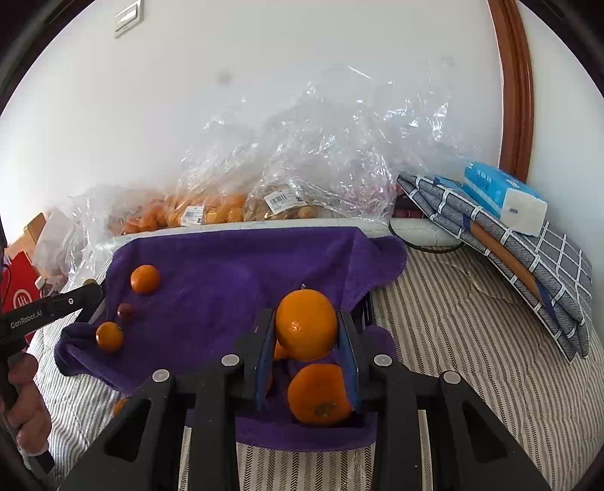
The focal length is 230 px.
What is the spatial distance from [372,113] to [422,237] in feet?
0.52

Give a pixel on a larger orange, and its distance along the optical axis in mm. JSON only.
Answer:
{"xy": [321, 393], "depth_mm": 114}

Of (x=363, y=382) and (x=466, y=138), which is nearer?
(x=363, y=382)

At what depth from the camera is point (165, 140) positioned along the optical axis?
0.36 meters

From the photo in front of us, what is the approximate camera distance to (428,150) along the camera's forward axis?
183mm

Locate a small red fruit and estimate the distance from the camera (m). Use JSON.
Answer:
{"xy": [124, 312], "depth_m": 0.198}

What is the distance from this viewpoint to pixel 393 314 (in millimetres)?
199

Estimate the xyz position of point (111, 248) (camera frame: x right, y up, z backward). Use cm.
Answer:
(-34.9, 1.5, -30.9)

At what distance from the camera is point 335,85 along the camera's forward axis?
0.22 m

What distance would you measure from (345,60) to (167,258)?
41.9cm

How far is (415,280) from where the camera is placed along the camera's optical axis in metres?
0.23

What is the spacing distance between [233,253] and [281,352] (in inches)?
6.16

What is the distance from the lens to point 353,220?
270 millimetres

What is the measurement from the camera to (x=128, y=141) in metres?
0.36

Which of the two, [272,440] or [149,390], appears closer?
[149,390]

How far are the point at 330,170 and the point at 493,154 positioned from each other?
40.3 cm

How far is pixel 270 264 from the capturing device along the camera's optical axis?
0.26 metres

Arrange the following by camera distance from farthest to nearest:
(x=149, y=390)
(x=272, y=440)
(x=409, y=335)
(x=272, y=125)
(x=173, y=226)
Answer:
1. (x=173, y=226)
2. (x=272, y=125)
3. (x=409, y=335)
4. (x=272, y=440)
5. (x=149, y=390)

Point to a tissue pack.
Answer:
[506,196]

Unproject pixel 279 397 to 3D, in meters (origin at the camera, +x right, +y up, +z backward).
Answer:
(-0.019, -0.100, -0.142)
